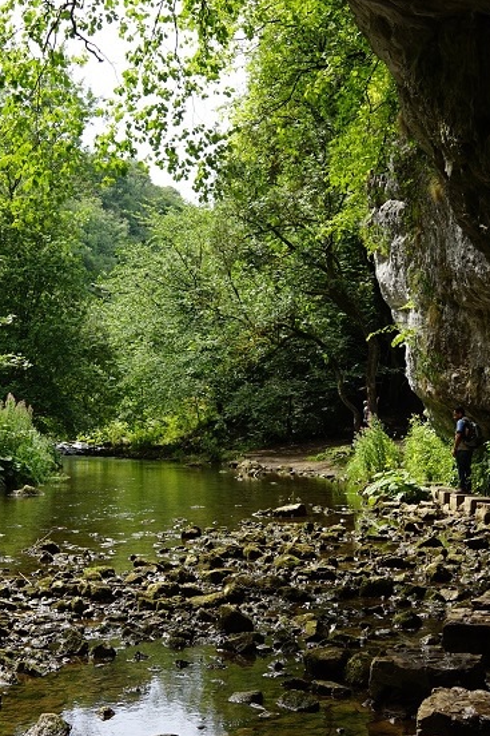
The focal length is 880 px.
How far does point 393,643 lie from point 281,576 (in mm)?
2756

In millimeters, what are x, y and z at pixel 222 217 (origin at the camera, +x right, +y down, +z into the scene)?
(-815, -5111, 30568)

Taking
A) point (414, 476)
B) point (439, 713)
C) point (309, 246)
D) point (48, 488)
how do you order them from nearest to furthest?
point (439, 713)
point (414, 476)
point (48, 488)
point (309, 246)

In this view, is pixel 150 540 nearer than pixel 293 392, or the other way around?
pixel 150 540

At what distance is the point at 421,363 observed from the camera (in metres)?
17.7

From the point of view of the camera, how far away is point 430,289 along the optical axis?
619 inches

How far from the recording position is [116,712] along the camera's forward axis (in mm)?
5693

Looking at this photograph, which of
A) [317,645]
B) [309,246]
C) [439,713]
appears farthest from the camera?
[309,246]

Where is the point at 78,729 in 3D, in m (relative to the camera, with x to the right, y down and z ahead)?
(-1.05, 2.27, 5.34)

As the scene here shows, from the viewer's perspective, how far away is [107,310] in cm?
4282

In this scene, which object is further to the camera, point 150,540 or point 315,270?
point 315,270

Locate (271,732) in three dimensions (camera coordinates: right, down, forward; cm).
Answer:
(16, 226, 533)

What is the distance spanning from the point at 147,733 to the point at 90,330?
34515 millimetres

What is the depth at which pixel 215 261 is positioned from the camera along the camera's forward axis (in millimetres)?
31285

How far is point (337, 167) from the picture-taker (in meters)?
15.5

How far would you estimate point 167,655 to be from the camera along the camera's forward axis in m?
7.10

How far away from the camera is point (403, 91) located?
8.19 m

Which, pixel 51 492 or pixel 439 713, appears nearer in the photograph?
pixel 439 713

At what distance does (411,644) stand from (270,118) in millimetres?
14287

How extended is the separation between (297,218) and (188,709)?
21.7m

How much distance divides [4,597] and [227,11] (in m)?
8.80

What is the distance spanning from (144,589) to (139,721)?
3726 mm

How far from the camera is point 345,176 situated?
15.7m
